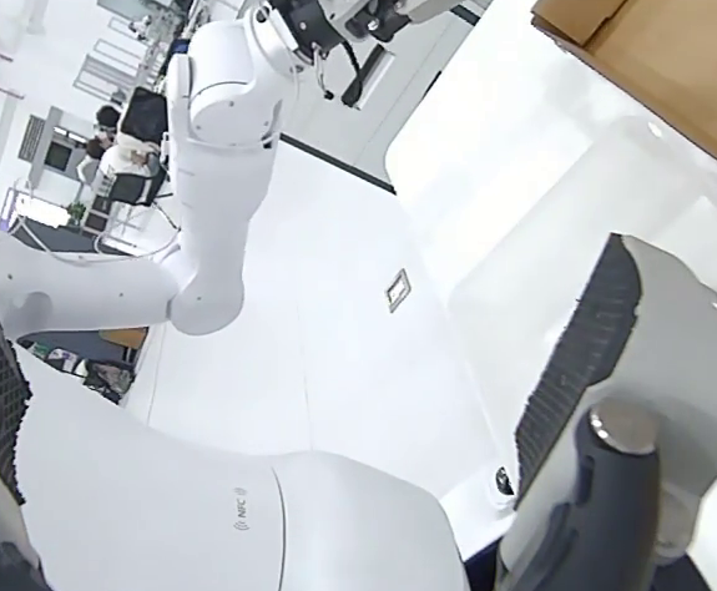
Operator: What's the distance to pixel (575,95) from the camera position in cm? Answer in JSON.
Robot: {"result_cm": 60.6}
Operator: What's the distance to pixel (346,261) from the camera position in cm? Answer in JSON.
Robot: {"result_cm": 289.9}
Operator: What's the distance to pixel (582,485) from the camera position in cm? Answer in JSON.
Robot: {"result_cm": 7.9}
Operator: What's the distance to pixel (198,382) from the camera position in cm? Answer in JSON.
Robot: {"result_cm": 408.7}
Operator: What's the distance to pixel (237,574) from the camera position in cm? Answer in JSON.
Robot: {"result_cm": 46.1}
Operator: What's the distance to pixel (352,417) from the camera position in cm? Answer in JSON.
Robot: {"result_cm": 238.4}
